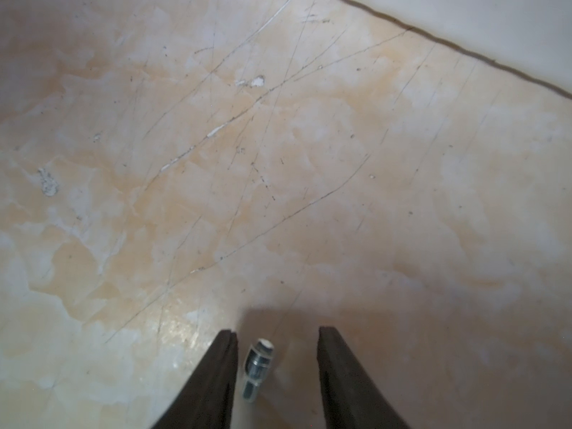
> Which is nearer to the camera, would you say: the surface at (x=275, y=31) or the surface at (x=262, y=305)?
the surface at (x=262, y=305)
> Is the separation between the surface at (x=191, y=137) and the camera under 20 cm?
yes
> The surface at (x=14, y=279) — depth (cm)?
~11.1 cm
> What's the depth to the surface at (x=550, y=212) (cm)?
~11.2 cm
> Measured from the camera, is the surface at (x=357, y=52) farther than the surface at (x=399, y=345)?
yes
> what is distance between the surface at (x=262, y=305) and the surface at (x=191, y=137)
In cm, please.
~8.5 cm
